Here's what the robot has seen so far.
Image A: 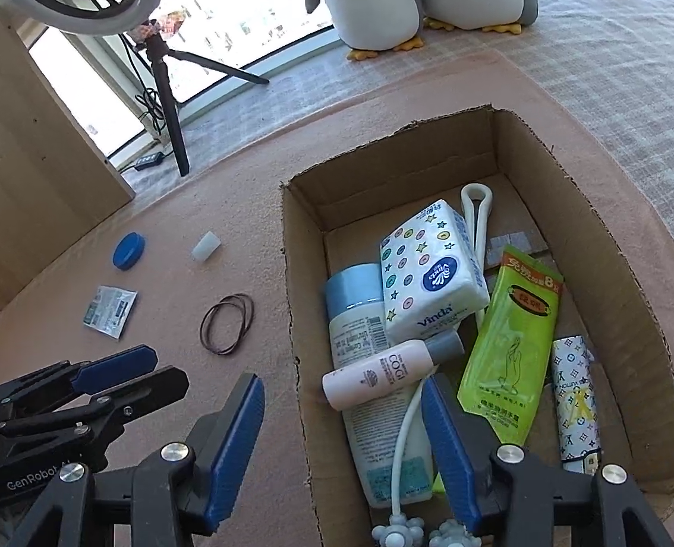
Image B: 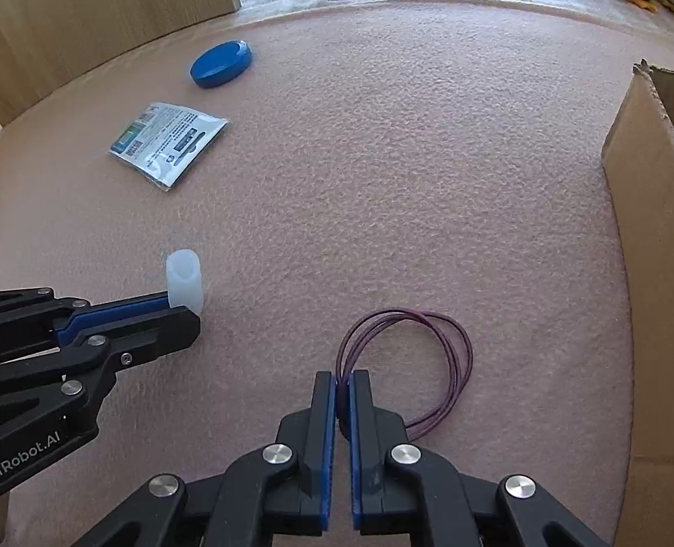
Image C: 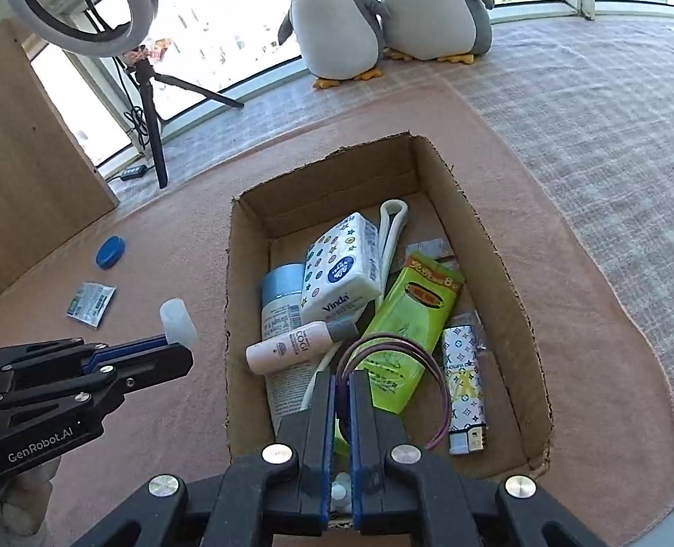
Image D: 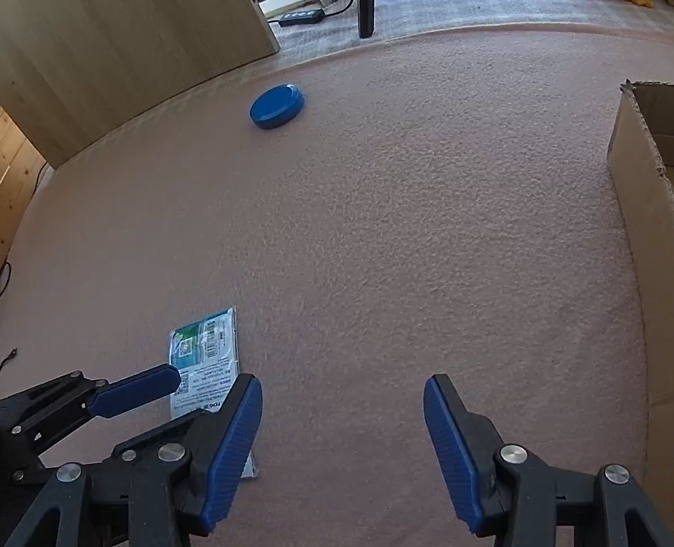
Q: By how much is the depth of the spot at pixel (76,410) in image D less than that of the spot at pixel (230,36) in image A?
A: 32.1 cm.
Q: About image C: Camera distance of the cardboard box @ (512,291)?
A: 18.2 cm.
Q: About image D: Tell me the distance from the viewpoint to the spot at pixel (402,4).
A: 34.1 cm.
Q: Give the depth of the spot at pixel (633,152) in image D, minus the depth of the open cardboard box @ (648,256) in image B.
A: 2.6 cm.
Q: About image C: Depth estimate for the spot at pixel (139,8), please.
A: 28.8 cm.
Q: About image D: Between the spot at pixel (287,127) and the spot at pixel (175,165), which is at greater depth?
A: The spot at pixel (175,165).
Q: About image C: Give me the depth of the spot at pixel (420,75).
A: 46.0 cm.
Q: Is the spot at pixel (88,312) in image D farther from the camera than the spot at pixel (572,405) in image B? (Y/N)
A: Y.
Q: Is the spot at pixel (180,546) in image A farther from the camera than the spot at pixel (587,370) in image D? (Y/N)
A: N.
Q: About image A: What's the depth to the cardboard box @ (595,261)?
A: 16.3 cm.
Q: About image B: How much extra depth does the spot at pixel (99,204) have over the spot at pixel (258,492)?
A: 15.8 cm.
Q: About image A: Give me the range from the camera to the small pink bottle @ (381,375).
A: 17.0 cm.
